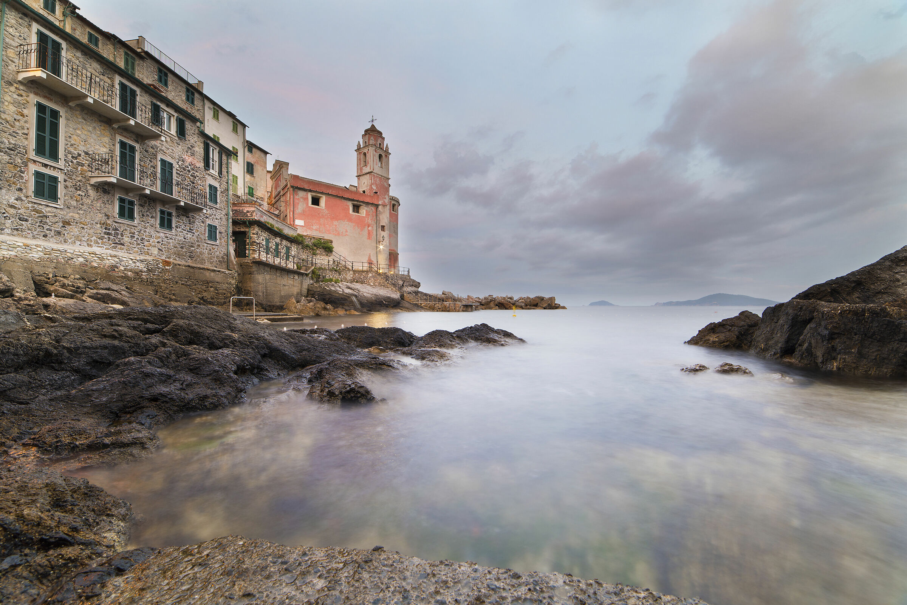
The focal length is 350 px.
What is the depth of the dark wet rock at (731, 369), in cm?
460.0
